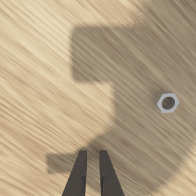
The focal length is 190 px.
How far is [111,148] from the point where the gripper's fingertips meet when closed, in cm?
1.8

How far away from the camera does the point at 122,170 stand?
6.79 inches

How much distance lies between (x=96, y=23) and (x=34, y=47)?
5.0 centimetres

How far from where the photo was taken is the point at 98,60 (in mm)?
143

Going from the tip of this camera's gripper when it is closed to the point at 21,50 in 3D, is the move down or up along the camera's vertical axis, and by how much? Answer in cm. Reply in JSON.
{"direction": "up", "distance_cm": 8.8}

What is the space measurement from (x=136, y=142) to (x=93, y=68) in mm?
76

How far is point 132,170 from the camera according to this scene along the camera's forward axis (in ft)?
0.568

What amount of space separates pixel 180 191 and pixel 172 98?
100 mm

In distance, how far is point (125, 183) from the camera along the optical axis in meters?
0.177

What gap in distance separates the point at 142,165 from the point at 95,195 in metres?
0.054

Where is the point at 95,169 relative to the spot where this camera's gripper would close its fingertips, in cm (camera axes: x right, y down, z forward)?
(0.2, 1.3, 0.9)

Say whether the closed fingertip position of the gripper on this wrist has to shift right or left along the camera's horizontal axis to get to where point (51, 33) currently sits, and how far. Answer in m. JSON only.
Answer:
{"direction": "left", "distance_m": 0.030}

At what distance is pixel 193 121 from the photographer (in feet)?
0.535

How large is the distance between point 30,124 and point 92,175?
0.073 m

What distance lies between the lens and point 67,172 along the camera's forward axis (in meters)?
0.169

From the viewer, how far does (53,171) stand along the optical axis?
168 millimetres

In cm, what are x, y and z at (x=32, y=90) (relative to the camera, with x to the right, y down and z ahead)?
(-5.2, -0.6, 14.6)

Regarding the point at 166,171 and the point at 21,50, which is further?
the point at 166,171

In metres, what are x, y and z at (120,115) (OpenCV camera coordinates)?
(0.019, 0.015, 0.157)

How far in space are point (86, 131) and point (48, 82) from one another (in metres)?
0.052

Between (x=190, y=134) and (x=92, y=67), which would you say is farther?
(x=190, y=134)

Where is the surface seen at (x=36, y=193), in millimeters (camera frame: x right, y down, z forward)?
(-58, 88, 173)

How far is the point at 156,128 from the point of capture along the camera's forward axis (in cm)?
16.3

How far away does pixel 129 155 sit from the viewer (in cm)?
16.8
